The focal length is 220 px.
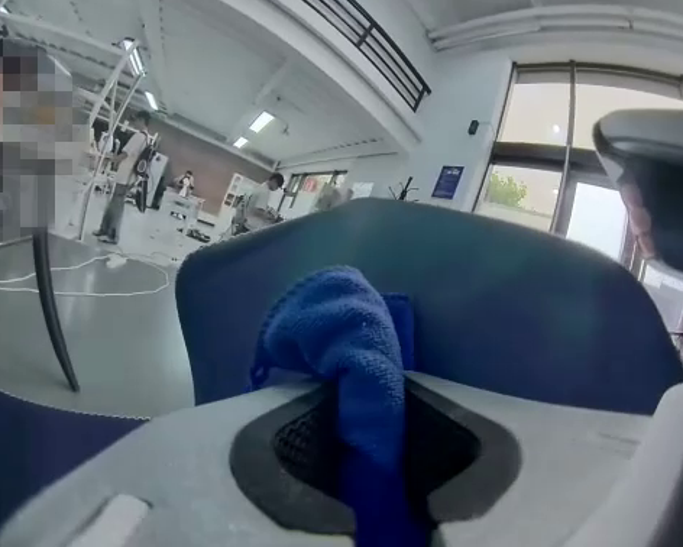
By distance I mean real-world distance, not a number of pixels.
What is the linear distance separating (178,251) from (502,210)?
4563 millimetres

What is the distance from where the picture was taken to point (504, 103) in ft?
6.576

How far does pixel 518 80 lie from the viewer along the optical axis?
1915 millimetres

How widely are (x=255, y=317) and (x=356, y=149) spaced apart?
4292 mm

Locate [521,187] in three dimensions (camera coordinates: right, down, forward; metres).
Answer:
(2.053, -0.997, 1.896)

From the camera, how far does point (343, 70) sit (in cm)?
184.9

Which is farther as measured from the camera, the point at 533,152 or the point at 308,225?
the point at 533,152

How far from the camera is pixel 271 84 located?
2426 millimetres

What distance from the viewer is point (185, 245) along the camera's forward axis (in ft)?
11.886

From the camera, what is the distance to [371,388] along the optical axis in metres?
0.094

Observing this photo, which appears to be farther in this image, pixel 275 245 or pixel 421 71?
pixel 421 71

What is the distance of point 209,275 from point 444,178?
275.7 centimetres

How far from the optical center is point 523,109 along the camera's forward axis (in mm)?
1890

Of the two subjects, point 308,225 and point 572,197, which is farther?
point 572,197

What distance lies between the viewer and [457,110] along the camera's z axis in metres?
2.310

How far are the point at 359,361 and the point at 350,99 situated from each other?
2.861 m

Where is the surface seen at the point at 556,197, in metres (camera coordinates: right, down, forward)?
(2.273, -0.810, 1.590)
